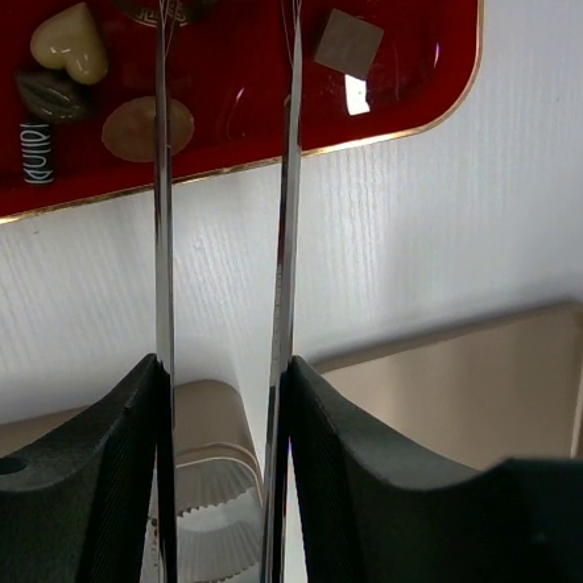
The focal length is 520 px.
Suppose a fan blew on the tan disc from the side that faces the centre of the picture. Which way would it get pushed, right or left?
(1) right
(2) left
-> (2) left
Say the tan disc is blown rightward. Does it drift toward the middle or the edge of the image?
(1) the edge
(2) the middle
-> (2) the middle
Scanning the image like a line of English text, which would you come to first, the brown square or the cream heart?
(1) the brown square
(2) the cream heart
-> (2) the cream heart
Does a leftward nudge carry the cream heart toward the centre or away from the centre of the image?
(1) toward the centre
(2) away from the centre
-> (2) away from the centre
